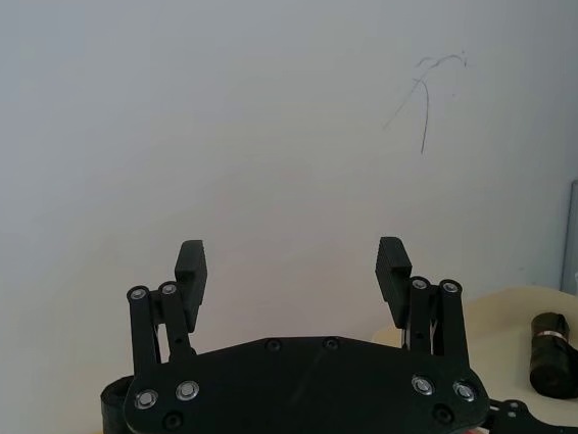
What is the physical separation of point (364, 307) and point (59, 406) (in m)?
0.422

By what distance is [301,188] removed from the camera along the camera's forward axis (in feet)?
1.767

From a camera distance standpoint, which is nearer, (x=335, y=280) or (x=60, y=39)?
(x=60, y=39)

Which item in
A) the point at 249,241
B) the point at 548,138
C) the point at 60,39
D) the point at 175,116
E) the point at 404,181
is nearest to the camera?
the point at 60,39

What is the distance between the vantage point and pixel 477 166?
0.687 m

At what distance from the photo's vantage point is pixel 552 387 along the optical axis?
21.29 inches

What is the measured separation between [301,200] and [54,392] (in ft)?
1.182

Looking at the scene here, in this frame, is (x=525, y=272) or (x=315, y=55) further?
(x=525, y=272)

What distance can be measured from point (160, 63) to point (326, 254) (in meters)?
0.328

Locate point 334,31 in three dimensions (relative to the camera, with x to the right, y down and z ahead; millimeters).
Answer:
(57, -233, 503)

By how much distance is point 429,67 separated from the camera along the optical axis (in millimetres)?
591

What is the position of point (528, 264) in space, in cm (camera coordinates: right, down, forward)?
(47.7, 9.6, 80.4)

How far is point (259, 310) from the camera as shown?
1.746 ft

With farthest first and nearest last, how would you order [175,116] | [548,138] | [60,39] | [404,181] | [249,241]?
[548,138] > [404,181] > [249,241] > [175,116] > [60,39]

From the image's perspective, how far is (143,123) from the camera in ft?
1.376

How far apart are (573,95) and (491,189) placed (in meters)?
0.254

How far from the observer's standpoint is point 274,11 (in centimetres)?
46.1

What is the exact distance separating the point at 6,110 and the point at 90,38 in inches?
4.04

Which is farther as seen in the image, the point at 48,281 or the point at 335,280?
the point at 335,280

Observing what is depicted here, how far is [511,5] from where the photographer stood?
25.01 inches

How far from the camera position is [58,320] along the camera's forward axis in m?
0.410

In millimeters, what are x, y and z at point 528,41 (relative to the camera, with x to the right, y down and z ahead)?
(397, -292, 671)

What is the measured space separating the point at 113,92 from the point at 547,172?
0.769 metres
